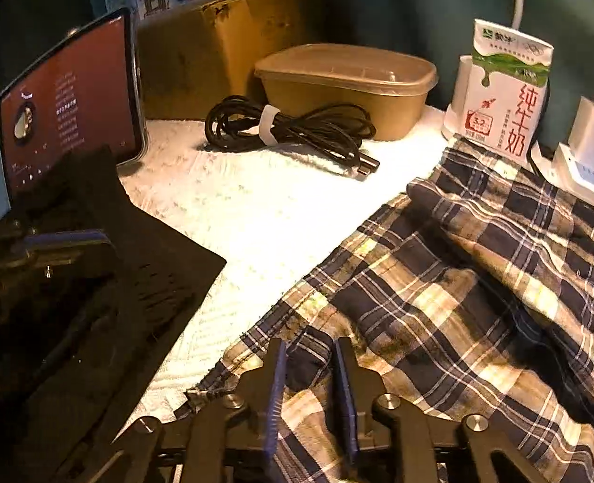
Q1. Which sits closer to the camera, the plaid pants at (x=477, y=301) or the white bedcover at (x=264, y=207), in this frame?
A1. the plaid pants

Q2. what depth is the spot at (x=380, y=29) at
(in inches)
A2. 10.4in

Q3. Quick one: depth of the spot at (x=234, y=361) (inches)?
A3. 4.7in

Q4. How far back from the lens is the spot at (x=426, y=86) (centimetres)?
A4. 19.5cm

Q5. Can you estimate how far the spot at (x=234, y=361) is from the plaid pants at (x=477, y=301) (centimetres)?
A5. 11.1cm

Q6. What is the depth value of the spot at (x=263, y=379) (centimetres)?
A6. 8.7cm

